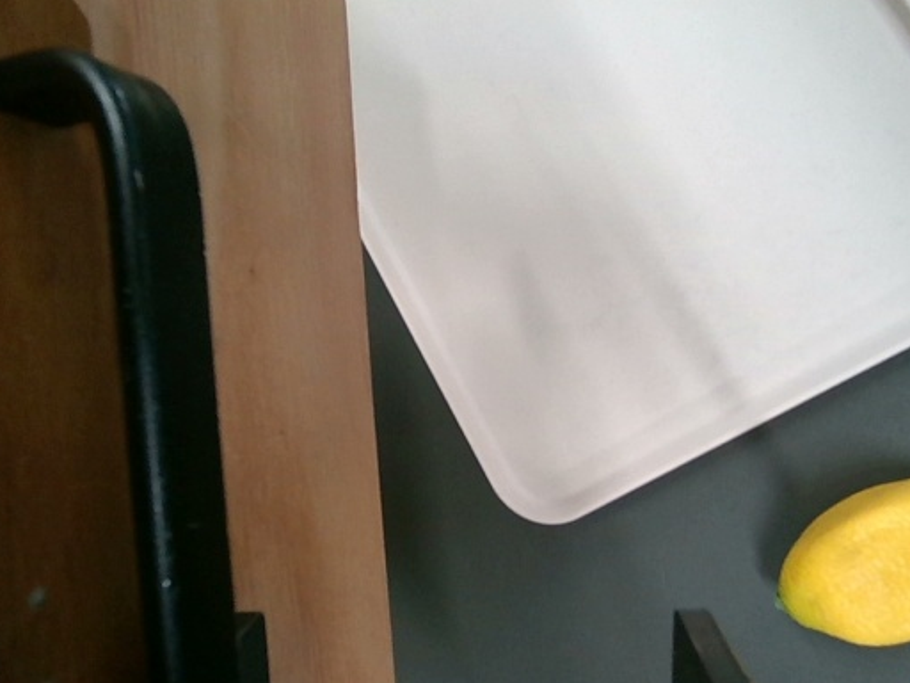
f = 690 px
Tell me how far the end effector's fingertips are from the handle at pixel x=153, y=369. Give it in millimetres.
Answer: 89 millimetres
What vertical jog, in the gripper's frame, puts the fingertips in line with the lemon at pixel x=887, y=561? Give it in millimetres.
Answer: 27 millimetres down
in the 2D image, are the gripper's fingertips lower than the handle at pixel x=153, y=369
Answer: yep
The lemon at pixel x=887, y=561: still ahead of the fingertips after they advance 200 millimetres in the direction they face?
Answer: nope
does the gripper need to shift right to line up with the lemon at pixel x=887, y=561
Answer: yep
